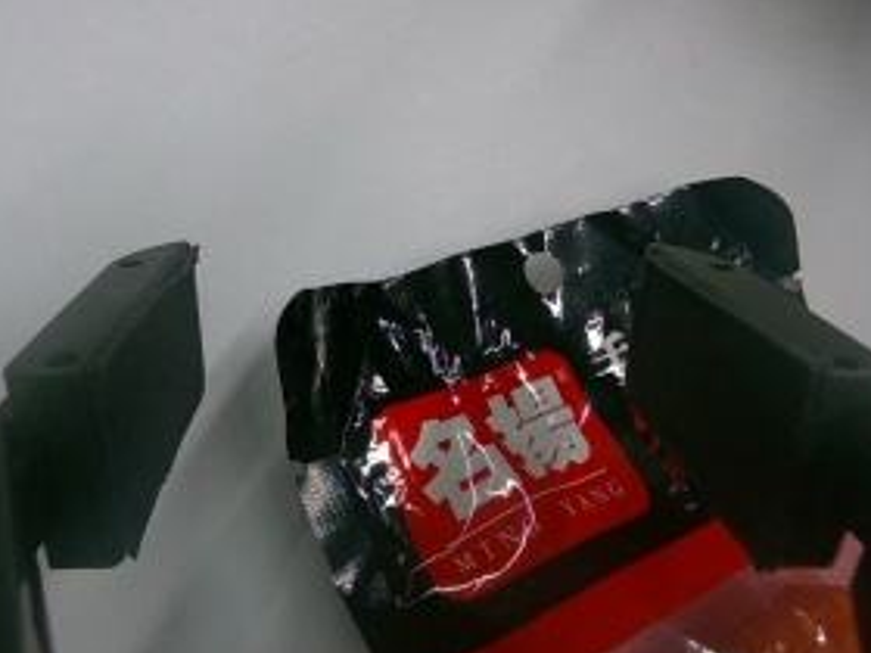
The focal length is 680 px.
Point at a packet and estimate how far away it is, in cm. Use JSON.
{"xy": [517, 530], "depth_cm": 10.5}
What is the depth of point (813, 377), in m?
0.066
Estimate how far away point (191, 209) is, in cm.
13.4
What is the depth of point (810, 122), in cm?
19.1
